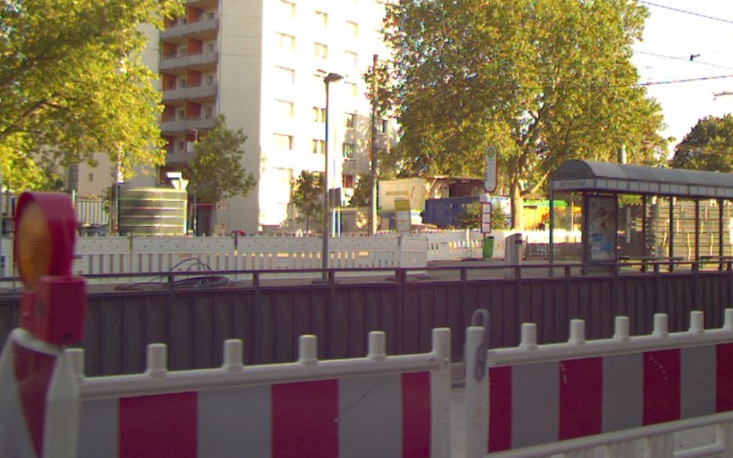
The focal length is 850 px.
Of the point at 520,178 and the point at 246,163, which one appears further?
the point at 246,163

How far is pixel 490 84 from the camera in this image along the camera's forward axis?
45454mm

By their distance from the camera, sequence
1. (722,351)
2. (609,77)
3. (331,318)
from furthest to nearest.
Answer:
(609,77) > (722,351) > (331,318)

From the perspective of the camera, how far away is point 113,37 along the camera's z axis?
36.3m

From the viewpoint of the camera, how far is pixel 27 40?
3362cm

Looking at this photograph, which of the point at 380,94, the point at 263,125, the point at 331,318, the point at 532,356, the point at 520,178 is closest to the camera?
the point at 331,318

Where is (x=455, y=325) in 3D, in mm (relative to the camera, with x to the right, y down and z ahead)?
(856, 876, 8010)

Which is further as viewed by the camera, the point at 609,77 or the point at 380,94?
the point at 380,94

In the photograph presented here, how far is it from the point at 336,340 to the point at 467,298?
1.50m

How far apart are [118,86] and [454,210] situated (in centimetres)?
2108

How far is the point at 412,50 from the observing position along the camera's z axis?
167 feet

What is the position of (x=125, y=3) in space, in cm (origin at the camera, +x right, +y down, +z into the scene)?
(-868, -785, 3071)

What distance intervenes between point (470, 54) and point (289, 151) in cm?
2707

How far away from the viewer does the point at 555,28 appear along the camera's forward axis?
46937mm

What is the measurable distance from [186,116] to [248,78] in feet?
25.2

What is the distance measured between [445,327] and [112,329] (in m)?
3.11

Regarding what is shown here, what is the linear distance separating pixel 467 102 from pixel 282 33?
30367 millimetres

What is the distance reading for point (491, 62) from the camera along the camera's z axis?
43407 mm

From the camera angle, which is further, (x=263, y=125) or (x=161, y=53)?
(x=161, y=53)

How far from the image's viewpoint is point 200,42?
76614mm

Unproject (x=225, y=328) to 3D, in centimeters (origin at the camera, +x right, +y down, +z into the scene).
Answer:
(-110, 74, 669)

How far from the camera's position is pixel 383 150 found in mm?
76235

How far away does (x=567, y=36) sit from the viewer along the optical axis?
4269 cm
